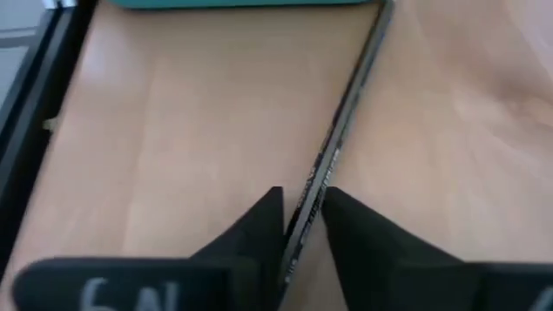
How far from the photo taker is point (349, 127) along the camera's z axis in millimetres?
123

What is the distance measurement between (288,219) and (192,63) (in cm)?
9.1

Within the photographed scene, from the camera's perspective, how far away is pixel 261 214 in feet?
0.268

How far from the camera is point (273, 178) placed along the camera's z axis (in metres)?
0.116

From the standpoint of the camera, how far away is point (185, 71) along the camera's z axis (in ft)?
0.456

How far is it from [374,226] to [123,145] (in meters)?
0.109

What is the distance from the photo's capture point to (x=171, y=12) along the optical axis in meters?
0.155

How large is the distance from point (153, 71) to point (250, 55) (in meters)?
0.049

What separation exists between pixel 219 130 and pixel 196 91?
24 millimetres

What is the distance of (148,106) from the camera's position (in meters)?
0.132

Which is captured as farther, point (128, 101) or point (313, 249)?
point (128, 101)

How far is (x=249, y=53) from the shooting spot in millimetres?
142

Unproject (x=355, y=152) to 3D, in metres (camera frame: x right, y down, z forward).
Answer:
(0.033, -0.001, 0.119)

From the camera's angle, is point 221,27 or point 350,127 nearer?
point 350,127

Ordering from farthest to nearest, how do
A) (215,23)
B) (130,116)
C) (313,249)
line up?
(215,23)
(130,116)
(313,249)

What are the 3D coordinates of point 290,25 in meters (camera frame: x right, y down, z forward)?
(0.007, -0.068, 0.148)

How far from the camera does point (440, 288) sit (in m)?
0.041
